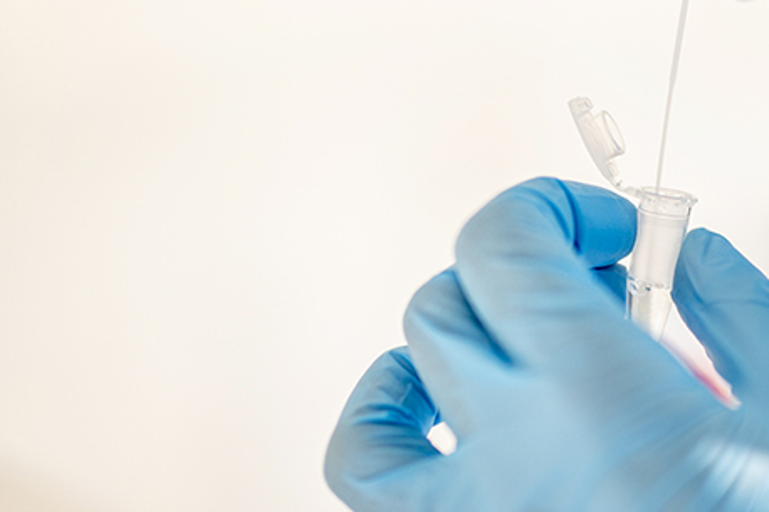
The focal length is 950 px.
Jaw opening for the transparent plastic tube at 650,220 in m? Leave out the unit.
0.012
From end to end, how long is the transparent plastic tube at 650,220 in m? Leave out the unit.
0.052
